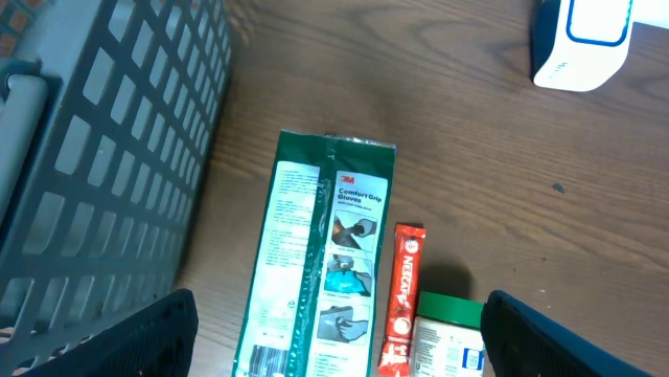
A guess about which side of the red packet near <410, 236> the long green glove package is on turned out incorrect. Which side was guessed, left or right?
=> right
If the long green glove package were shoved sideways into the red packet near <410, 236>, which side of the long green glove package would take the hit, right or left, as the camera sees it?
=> right
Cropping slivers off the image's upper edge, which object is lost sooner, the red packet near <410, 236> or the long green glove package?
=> the red packet
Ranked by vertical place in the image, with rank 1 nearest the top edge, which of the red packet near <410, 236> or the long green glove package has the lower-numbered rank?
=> the red packet
